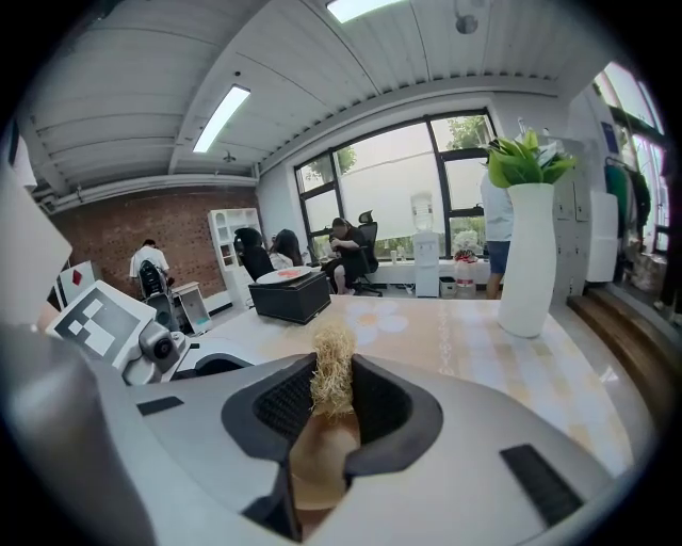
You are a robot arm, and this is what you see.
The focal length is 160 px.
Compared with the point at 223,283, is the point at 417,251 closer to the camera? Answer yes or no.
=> Yes.
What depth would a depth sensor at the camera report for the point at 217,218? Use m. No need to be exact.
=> About 2.5 m.
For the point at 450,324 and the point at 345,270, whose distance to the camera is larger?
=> The point at 345,270.
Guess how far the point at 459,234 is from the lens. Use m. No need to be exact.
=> About 2.0 m.
